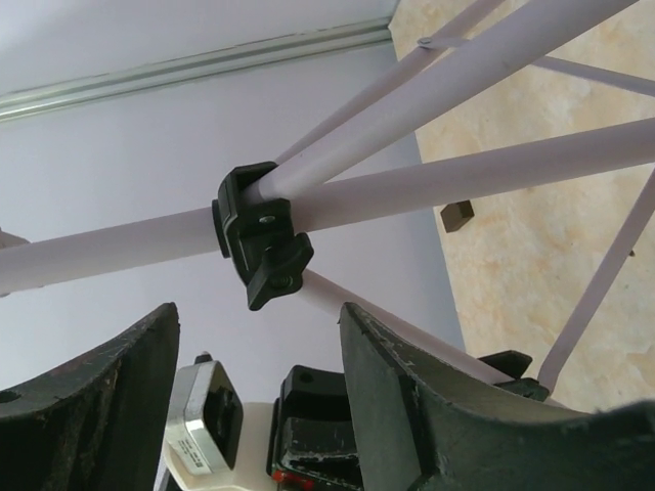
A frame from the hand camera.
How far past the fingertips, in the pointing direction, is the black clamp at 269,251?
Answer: 2.6 cm
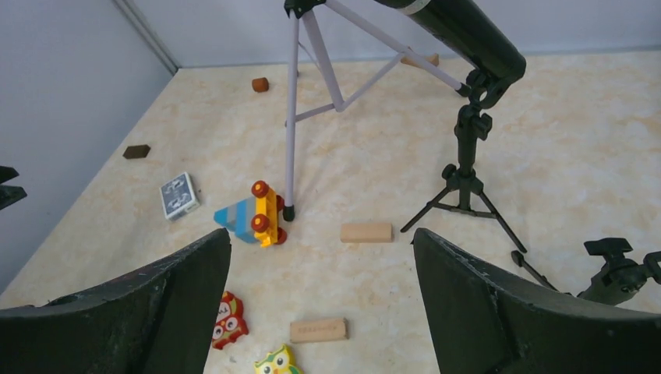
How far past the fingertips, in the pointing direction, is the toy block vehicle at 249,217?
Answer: 22.9 cm
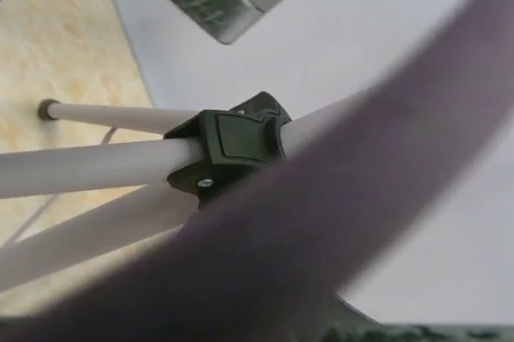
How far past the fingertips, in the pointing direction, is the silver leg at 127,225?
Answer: 2.5 cm
